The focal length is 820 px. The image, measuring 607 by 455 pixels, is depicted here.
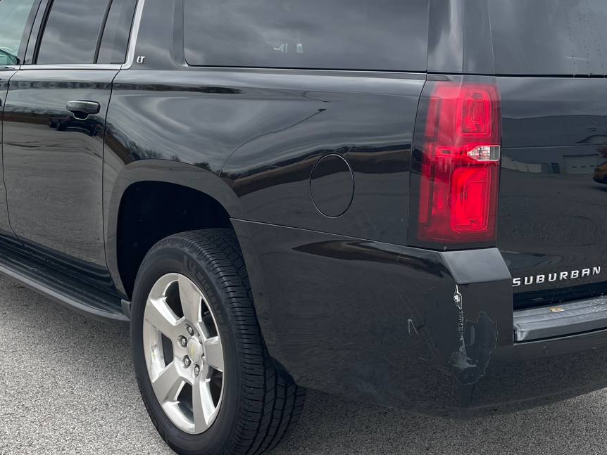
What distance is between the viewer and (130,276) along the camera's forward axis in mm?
3399

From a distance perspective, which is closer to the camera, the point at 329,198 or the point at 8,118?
the point at 329,198

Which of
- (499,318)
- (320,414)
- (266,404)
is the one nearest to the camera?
(499,318)

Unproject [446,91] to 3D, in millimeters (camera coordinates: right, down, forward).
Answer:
(366, -349, 2070)

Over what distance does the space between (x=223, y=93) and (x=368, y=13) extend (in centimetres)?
59

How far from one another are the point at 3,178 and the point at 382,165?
100 inches

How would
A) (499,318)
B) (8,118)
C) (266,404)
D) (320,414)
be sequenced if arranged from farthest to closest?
(8,118) → (320,414) → (266,404) → (499,318)

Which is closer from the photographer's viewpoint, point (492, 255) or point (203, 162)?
point (492, 255)

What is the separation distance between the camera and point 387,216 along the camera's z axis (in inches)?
84.4

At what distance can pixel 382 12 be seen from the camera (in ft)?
7.62

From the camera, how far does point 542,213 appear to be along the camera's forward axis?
7.11 ft

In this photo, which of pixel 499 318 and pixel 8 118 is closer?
pixel 499 318

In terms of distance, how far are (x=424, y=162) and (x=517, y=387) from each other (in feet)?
2.13

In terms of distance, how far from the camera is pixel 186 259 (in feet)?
9.17

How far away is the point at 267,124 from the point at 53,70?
1681 millimetres

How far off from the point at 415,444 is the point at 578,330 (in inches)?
44.0

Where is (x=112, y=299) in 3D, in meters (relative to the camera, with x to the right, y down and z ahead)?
(-0.78, 0.30, 3.48)

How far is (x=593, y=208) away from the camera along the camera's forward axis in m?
2.25

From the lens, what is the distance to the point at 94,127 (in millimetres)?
3314

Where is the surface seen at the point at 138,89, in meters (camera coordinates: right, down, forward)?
(-0.60, -0.51, 3.10)

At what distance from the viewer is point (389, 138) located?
7.00 ft

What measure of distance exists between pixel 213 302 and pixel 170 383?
19.9 inches

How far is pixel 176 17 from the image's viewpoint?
3121mm
